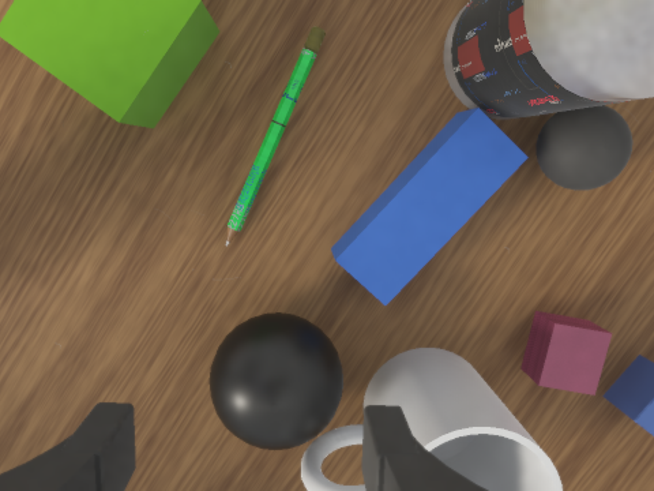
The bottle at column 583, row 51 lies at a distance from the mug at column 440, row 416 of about 15 cm.
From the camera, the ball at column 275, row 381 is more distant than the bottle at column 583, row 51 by 8 cm.
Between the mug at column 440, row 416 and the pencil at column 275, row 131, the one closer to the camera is the mug.
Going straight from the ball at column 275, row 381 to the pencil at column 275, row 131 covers 12 cm.
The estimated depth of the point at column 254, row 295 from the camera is 31 cm.
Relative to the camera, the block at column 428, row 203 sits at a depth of 27 cm.
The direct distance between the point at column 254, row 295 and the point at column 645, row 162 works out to 22 cm.
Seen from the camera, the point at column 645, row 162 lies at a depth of 31 cm.
